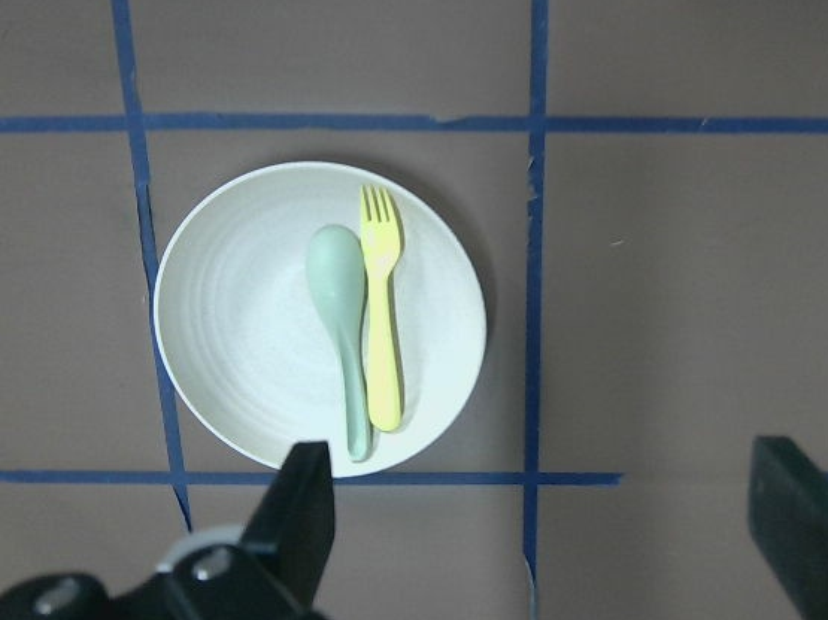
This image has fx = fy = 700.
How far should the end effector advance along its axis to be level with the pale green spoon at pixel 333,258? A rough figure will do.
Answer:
About 27 cm.
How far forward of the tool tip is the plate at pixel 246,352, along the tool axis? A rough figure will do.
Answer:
About 28 cm.
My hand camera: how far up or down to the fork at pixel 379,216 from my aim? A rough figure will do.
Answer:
3 cm up.
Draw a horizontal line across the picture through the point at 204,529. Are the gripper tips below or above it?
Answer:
Above.
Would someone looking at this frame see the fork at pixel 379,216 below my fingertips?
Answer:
No.
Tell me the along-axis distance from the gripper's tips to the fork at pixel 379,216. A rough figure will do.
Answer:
About 27 cm.
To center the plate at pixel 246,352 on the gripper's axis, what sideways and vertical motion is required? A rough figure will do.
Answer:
17 cm left, 6 cm down.
